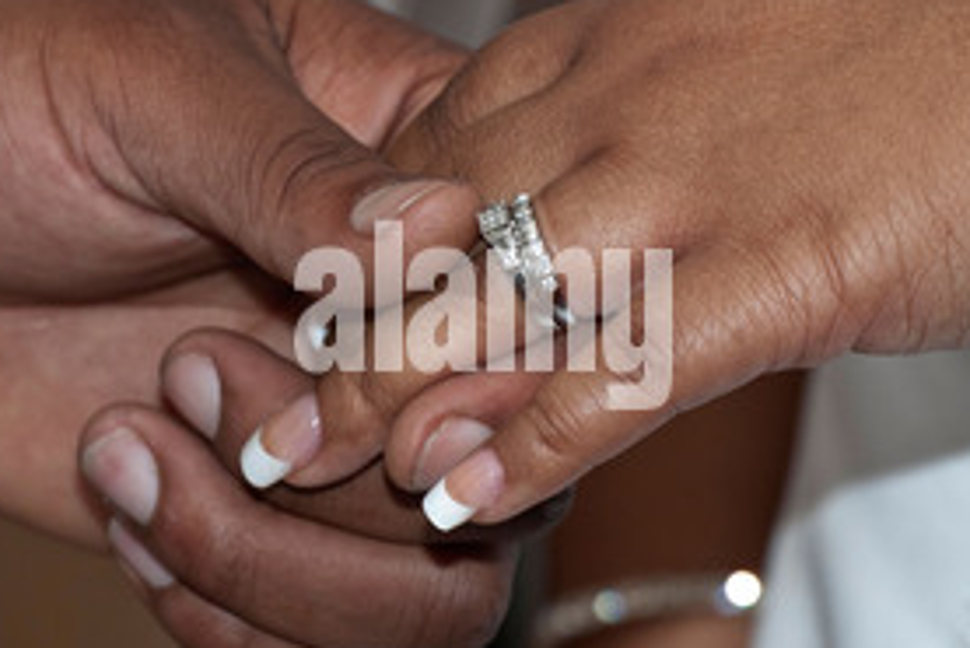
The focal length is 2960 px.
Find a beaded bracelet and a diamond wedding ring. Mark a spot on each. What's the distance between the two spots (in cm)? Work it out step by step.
Beaded bracelet: pixel (642, 604), depth ≈ 58.4 cm
Diamond wedding ring: pixel (527, 257), depth ≈ 40.1 cm
Gap across the image ≈ 6.7 cm
Depth gap = 58.4 - 40.1 = 18.3 cm
Distance = sqrt(gap across the image^2 + depth gap^2) = sqrt(6.7^2 + 18.3^2) = 19.5 cm
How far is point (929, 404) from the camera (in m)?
0.51
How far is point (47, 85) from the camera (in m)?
0.46
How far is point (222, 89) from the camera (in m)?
0.44
